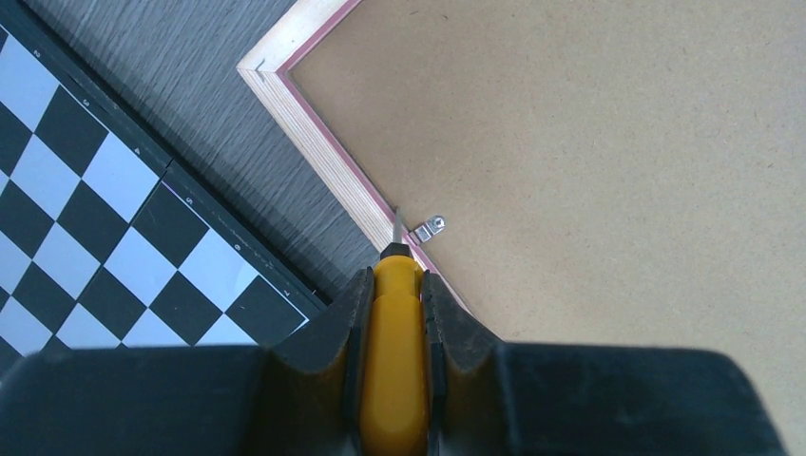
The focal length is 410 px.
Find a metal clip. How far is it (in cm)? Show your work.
Pixel: (431, 227)
Edges: (415, 238), (444, 219)
Apparent size = √((444 - 415)² + (238 - 219)²) = 35 px
True size ≈ 1.8 cm
Distance from the camera = focal length · true size / apparent size = 410 · 1.8 / 35 = 21.1 cm
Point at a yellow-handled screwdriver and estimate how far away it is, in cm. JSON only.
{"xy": [393, 418], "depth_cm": 7.9}
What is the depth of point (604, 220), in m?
0.191
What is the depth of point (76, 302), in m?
0.250
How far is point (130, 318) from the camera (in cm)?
24.5
